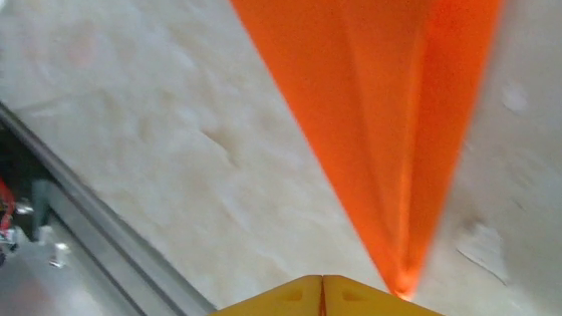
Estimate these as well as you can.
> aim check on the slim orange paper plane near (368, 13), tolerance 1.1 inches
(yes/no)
no
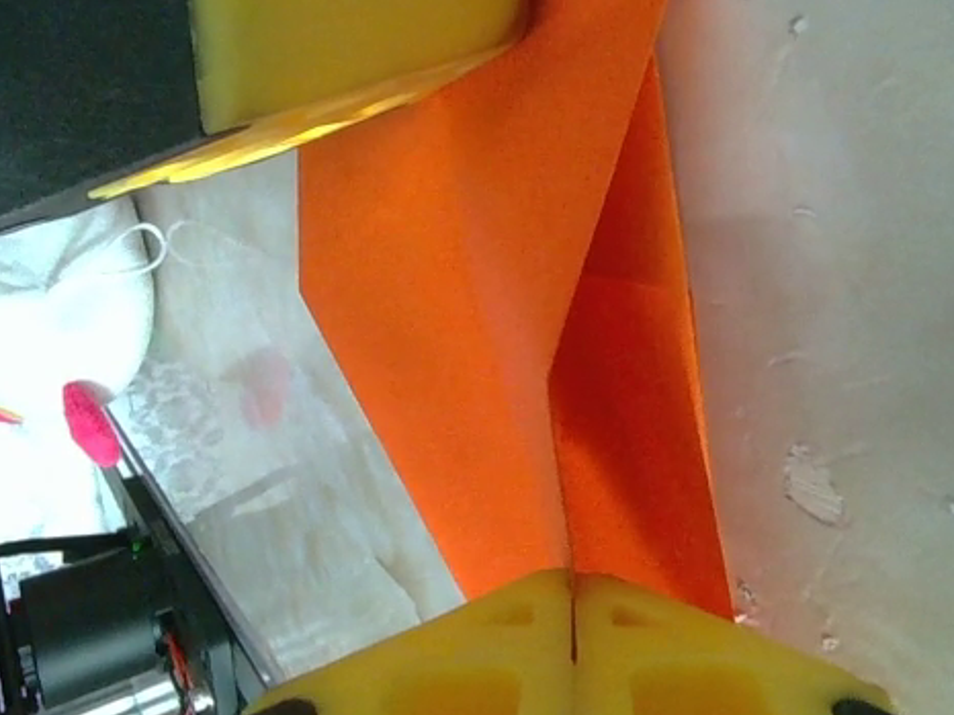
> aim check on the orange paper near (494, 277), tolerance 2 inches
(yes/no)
yes
